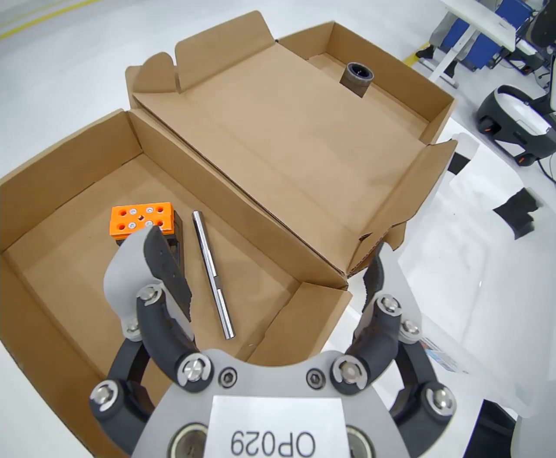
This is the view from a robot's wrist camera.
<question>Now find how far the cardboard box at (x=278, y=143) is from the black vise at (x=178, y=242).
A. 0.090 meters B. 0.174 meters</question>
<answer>B. 0.174 meters</answer>
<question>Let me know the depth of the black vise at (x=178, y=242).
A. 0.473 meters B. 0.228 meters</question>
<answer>B. 0.228 meters</answer>
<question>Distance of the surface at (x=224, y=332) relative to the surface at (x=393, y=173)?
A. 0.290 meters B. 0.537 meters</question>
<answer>A. 0.290 meters</answer>
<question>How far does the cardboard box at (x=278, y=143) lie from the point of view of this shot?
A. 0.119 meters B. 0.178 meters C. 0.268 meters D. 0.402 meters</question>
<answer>C. 0.268 meters</answer>
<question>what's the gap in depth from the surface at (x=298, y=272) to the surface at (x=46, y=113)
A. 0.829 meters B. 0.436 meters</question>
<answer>A. 0.829 meters</answer>
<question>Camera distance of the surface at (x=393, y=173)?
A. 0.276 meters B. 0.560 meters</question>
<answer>A. 0.276 meters</answer>
